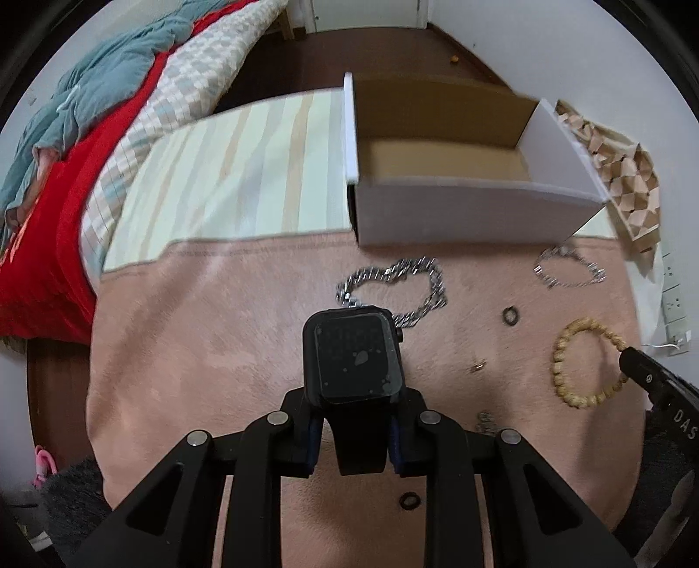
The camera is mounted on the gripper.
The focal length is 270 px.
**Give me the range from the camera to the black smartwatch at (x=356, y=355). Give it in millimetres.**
84 millimetres

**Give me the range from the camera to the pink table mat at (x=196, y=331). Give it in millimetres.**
173 millimetres

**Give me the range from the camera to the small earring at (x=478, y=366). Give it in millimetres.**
157 millimetres

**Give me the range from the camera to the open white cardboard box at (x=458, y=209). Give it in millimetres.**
150 millimetres

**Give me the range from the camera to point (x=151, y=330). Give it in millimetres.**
172 millimetres

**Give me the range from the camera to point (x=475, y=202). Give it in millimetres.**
142 millimetres

